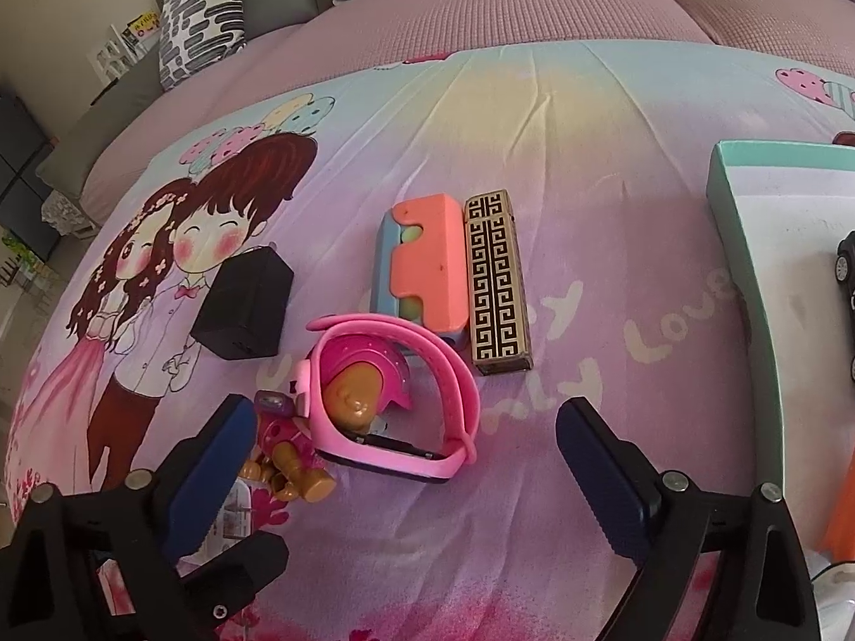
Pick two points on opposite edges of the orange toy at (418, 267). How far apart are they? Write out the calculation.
True size ≈ 3.1 cm
Opposite edges: (391, 269), (466, 264)
Apparent size = √((466 - 391)² + (269 - 264)²) = 75 px
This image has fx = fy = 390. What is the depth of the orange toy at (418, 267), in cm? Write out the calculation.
Distance = focal length × true size / apparent size = 390 × 3.1 / 75 = 16.1 cm
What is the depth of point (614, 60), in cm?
21.5
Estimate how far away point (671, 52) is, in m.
0.20
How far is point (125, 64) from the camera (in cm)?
125.2
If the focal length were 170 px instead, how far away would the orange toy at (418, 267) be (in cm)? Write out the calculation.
Distance = focal length × true size / apparent size = 170 × 3.1 / 75 = 7.0 cm
